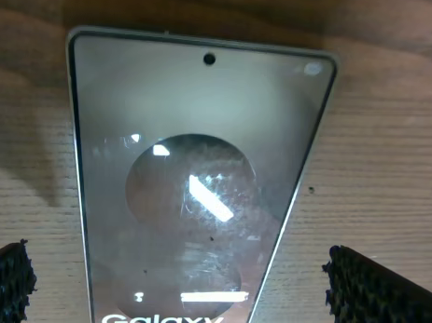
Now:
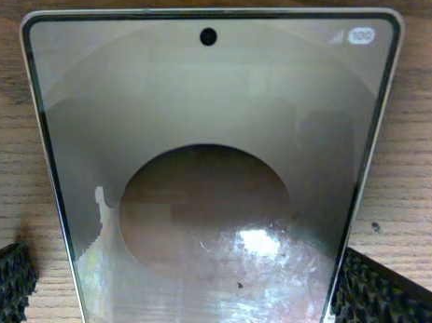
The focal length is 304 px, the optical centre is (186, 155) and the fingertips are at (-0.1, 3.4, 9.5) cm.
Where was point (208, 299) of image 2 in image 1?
[186, 248]
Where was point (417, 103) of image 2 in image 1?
[344, 100]
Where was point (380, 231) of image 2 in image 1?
[314, 193]
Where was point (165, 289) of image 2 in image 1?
[155, 240]
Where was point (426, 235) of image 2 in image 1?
[346, 196]
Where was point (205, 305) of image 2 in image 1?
[184, 253]
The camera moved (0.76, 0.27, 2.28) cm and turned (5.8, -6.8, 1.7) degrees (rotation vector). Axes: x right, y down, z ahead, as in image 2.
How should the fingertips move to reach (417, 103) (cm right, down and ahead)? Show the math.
Same point in image 1: (344, 100)
Lens distortion: small, but the point shifts too little to triangulate reliably
Estimated depth ≈ 7.6 cm
Right of the camera = (x − centre x) × depth / focal length = (417 − 186) × 7.6 / 304 = 5.8 cm
Down from the camera = (y − centre y) × depth / focal length = (103 − 155) × 7.6 / 304 = -1.3 cm
Offset = (right, down, depth) − fingertips = (5.8, -1.3, 7.6) − (-0.1, 3.4, 9.5) = (5.9, -4.7, -1.9) cm
If I closed now, would that point be between the fingertips? no
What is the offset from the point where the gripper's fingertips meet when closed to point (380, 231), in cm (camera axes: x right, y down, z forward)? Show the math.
Same point in image 1: (314, 193)
Lens distortion: small, but the point shifts too little to triangulate reliably
Estimated depth ≈ 9.3 cm
Right of the camera = (x − centre x) × depth / focal length = (380 − 186) × 9.3 / 304 = 5.9 cm
Down from the camera = (y − centre y) × depth / focal length = (231 − 155) × 9.3 / 304 = 2.3 cm
Offset = (right, down, depth) − fingertips = (5.9, 2.3, 9.3) − (-0.1, 3.4, 9.5) = (6.0, -1.1, -0.2) cm
If I closed now, would that point be between the fingertips? no
